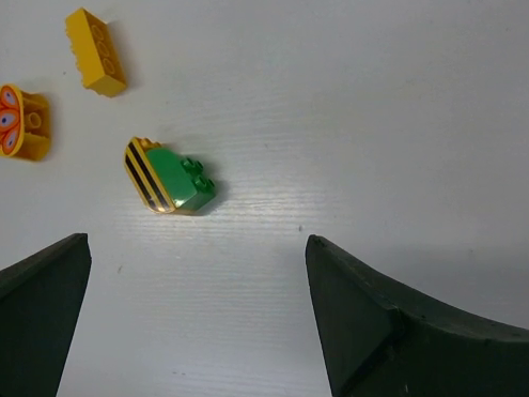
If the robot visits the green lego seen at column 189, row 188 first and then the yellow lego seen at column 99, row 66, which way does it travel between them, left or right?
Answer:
left
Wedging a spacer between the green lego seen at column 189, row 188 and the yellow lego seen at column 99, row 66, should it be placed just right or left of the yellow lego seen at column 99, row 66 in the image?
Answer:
right
